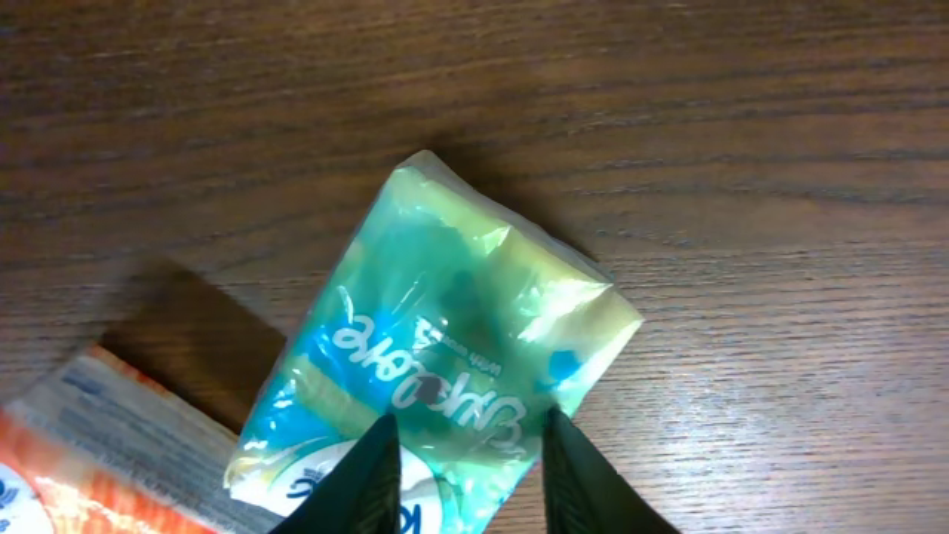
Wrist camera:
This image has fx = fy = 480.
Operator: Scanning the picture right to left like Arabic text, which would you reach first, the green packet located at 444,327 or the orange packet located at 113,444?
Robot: The green packet.
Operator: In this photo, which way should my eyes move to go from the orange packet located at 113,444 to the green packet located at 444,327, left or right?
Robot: Right.
